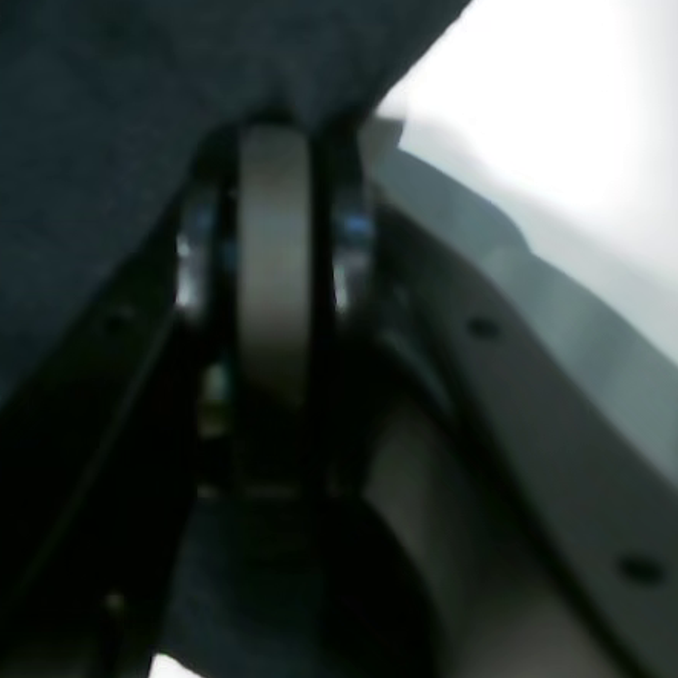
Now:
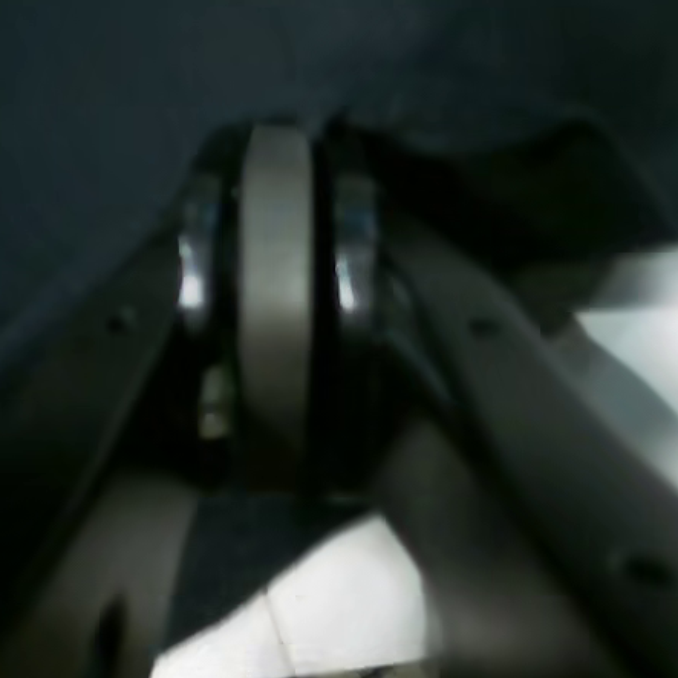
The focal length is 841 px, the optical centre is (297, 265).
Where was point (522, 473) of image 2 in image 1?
on the gripper
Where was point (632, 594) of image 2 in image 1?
on the gripper
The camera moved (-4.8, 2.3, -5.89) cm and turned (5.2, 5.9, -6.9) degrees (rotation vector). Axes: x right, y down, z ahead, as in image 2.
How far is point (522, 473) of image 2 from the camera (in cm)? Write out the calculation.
In image 1: it moves with the camera, so can't triangulate
Estimated depth ≈ 6.4 cm
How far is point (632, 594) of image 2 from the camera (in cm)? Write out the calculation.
In image 1: it moves with the camera, so can't triangulate
Estimated depth ≈ 5.4 cm
